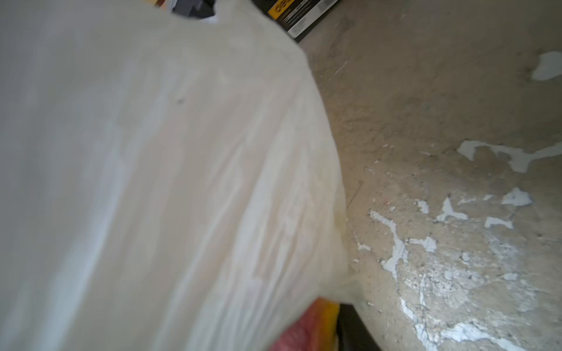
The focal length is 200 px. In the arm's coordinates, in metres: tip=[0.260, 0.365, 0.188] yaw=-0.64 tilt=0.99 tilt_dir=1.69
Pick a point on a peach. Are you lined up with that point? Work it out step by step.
Peach: pixel (307, 328)
Going straight down, the gripper lands at: (399, 248)
Offset right in the image ~ 0.026 m (measured parallel to the ground, though from here the point appears left of the landing spot)
Offset up in the image ~ -0.004 m
Image right, in the arm's axes = (cos(yaw), sin(yaw)) = (cos(-0.64), sin(-0.64)) = (0.802, -0.597)
Image up, in the arm's axes = (-sin(yaw), cos(yaw)) = (0.597, 0.802)
Move = offset right * image right + offset up * image up = 0.026 * (0.802, -0.597) + (-0.004) * (0.597, 0.802) = (0.018, -0.019) m
Goal = tip + move = (0.260, 0.365) + (0.018, -0.019) = (0.278, 0.346) m
Length of the move = sqrt(0.018**2 + (-0.019)**2) = 0.026 m
Lined up (within 0.02 m)? 0.026 >= 0.02, so no
